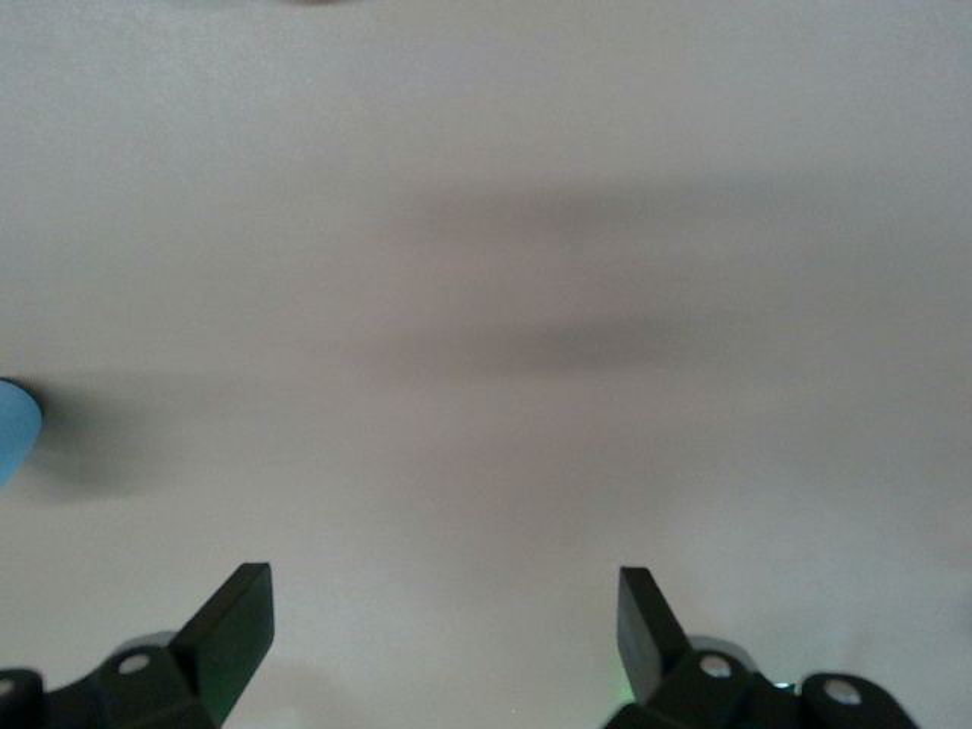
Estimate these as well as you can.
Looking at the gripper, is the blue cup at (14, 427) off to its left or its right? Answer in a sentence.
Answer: To grasp the blue cup at (14, 427), the jaws have to slide left.
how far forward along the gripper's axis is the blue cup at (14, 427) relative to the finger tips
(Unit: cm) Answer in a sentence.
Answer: For the fingertips to be even with the blue cup at (14, 427), the arm must advance 21.7 centimeters.
